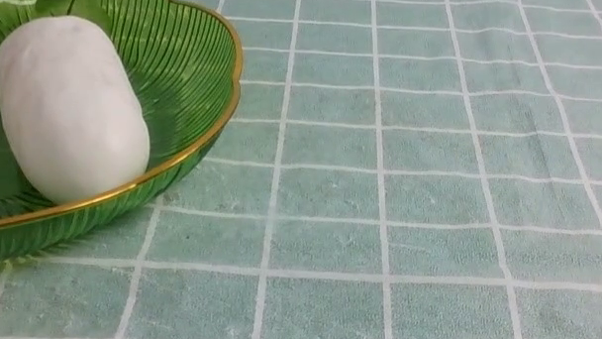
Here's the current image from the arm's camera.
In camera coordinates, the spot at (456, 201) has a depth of 15.9 in.
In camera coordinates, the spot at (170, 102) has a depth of 18.2 in.
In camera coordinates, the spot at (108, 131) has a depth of 14.4 in.
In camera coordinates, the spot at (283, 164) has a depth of 16.7 in.
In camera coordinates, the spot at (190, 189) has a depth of 15.9 in.
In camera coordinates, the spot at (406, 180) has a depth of 16.4 in.
